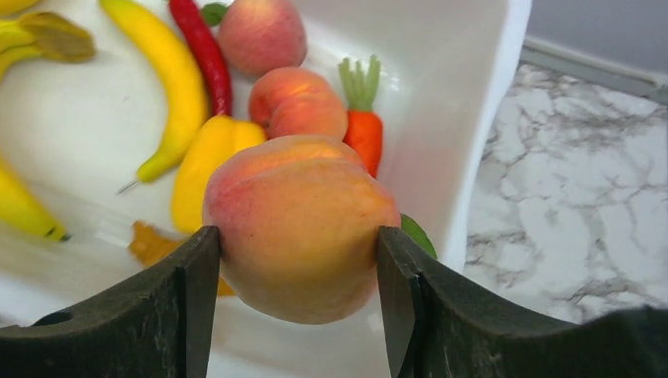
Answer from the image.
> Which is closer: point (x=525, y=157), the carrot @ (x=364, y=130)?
The carrot @ (x=364, y=130)
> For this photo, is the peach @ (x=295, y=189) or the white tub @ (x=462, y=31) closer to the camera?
The peach
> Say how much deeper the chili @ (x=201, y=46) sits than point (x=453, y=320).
272 millimetres
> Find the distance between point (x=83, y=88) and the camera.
343 millimetres
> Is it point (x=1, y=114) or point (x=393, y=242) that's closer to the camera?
Point (x=393, y=242)
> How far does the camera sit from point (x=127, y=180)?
337 millimetres
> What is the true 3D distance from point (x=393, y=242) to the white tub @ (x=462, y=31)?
247 millimetres
